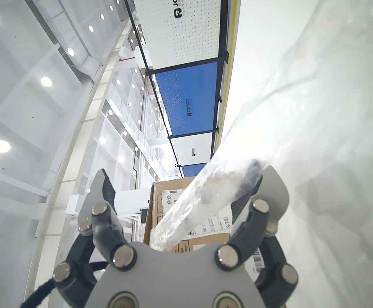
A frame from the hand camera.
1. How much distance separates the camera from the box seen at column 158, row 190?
The box seen at column 158, row 190 sits about 24.9 centimeters away.
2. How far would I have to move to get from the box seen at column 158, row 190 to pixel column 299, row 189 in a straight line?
My estimate is 19.9 centimeters.
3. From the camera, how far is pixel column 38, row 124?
Looks like 347.5 centimeters.
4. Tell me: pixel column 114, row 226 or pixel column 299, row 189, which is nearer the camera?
pixel column 114, row 226
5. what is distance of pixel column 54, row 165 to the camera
Looks like 365.8 centimeters.
